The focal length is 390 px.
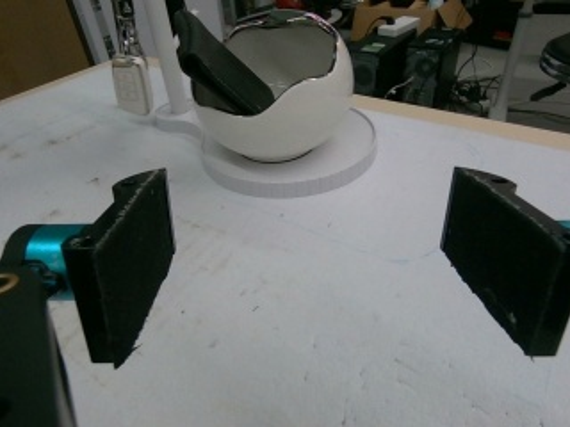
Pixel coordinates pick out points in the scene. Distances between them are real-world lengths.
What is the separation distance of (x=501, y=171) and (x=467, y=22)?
2.471 metres

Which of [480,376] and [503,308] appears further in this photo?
[480,376]

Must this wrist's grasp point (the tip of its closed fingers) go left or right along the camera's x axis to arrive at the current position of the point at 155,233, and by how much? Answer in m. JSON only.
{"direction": "left", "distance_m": 0.040}

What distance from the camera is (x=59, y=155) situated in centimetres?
40.2

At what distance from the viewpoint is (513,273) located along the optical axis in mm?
84

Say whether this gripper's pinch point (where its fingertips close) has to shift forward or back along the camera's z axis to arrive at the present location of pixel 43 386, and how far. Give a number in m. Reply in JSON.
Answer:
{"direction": "back", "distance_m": 0.066}

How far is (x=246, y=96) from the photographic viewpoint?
28.3cm

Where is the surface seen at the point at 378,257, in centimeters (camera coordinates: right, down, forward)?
(6.2, 2.9, 25.8)

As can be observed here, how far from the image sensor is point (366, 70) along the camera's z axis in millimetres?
1510

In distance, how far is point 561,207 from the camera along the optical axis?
0.930ft

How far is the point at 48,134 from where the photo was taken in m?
0.446

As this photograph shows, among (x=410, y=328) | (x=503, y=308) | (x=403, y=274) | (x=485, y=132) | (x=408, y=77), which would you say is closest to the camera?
(x=503, y=308)

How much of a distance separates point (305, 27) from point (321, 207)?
14.9 cm

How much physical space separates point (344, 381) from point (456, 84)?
1.942m

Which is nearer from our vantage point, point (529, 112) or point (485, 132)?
point (485, 132)

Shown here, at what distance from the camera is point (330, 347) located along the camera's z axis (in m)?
0.209

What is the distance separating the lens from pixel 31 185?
36.0cm

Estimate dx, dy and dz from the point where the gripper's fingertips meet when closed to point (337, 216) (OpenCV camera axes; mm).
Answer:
(33, -4, 180)

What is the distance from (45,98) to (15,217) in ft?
0.964

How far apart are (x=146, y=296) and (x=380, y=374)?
14.5cm

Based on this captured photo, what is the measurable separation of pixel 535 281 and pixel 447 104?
1943 mm

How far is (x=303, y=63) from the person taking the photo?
342 millimetres

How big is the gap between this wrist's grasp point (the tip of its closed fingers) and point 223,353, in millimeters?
127

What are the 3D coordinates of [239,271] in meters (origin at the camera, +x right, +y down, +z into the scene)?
(-0.030, 0.038, 0.256)

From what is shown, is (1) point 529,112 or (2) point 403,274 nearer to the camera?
(2) point 403,274

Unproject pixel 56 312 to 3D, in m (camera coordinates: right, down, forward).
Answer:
(-0.144, 0.062, 0.239)

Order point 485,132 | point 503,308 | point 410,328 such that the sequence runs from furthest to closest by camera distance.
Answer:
point 485,132
point 410,328
point 503,308
